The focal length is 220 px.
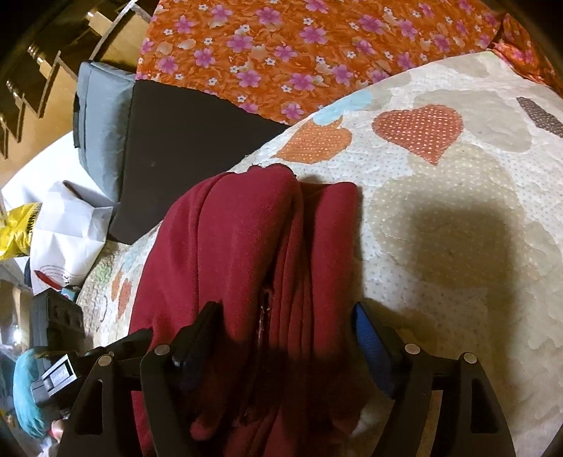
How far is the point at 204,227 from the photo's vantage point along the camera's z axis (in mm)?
142

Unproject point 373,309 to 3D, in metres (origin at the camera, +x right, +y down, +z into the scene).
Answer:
(0.051, 0.035, 0.111)

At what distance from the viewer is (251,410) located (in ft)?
0.29

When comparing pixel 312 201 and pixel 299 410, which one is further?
pixel 312 201

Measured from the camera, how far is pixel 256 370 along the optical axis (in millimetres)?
96

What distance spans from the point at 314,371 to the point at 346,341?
2.3cm

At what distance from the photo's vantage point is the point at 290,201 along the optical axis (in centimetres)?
12.7

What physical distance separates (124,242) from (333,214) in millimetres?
718

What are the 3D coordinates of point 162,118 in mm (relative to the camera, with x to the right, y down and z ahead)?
(-208, -222, 286)

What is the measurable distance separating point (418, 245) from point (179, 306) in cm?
15.8

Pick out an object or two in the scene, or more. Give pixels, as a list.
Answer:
- orange floral cloth (282, 46)

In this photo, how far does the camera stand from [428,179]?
11.9 cm

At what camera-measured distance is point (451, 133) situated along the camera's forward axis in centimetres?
11.4

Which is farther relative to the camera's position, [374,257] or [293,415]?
[374,257]

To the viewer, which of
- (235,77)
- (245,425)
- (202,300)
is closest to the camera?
(245,425)

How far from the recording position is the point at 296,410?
8.6 cm

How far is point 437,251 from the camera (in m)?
0.10

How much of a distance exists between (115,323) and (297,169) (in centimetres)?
45.2
